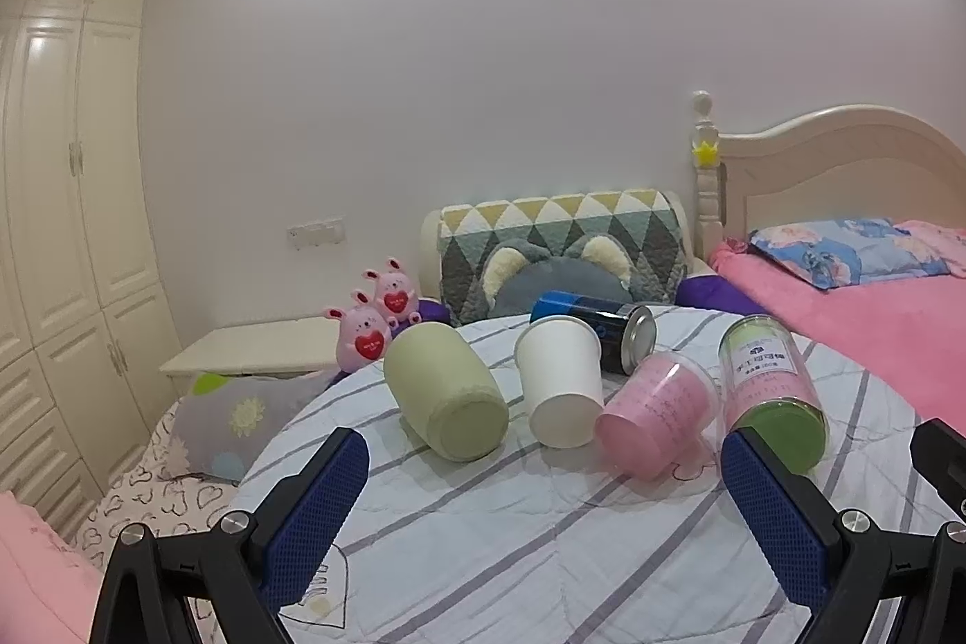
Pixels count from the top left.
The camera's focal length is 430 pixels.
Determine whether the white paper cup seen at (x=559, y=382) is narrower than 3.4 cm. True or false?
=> false
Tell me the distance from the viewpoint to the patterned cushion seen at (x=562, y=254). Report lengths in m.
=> 1.058 m
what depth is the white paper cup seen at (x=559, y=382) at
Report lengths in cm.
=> 28.6 cm
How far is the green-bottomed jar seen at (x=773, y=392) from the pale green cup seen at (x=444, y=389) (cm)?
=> 20.7 cm
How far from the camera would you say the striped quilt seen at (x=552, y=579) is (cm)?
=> 18.6 cm
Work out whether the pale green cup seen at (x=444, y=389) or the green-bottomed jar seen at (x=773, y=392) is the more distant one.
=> the pale green cup
